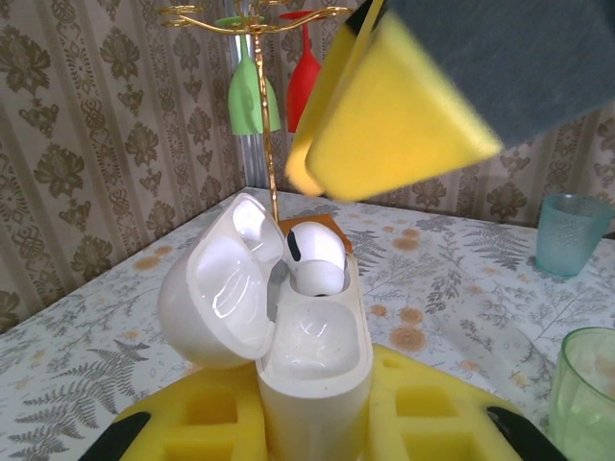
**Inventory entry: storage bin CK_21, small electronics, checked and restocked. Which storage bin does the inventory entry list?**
The entry lists storage bin CK_21.

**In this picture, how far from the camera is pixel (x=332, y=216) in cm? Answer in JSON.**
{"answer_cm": 70.6}

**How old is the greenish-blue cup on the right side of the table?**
I can't tell its age from the photo.

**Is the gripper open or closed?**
Closed on the white case

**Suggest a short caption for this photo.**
Open earbud case at the gripper

